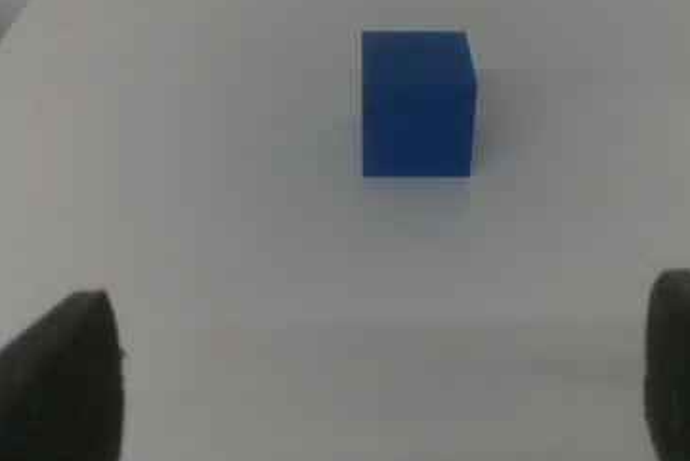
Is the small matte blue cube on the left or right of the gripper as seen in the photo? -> right
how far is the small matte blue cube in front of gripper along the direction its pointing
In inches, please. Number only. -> 9.9
